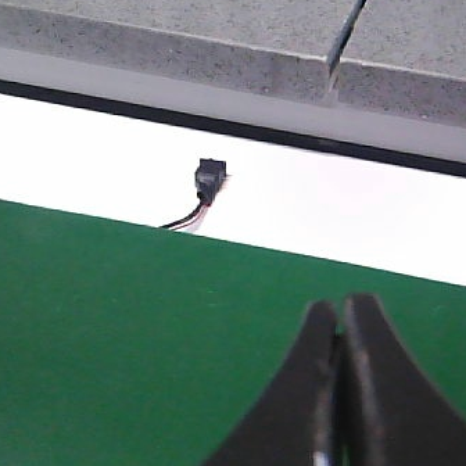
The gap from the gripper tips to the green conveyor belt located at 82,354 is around 25.2 cm.
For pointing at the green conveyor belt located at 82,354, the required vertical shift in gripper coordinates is down.
